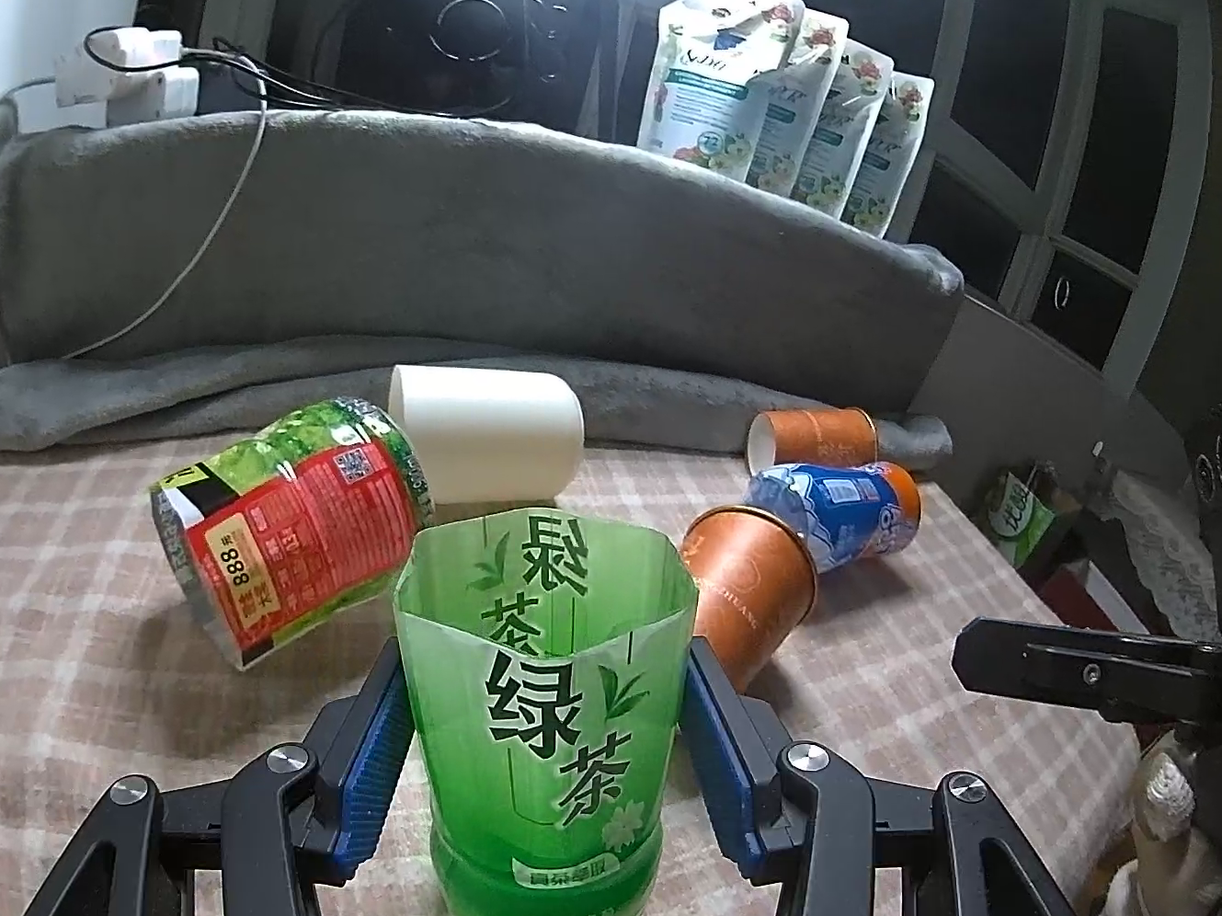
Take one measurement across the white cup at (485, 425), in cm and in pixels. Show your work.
Actual size: about 6.8 cm
Edges: (482, 502), (488, 370)
Size in pixels = sqrt((488 - 482)^2 + (502 - 370)^2) = 132 px
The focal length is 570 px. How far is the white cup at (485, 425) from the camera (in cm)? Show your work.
Distance from the camera = focal length * actual size / size in pixels = 570 * 6.8 / 132 = 29.4 cm
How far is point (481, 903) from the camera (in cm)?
10.4
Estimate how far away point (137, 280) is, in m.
0.276
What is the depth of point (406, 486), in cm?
20.7
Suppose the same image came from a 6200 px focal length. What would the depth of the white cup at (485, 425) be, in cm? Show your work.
Distance from the camera = focal length * actual size / size in pixels = 6200 * 6.8 / 132 = 319.4 cm
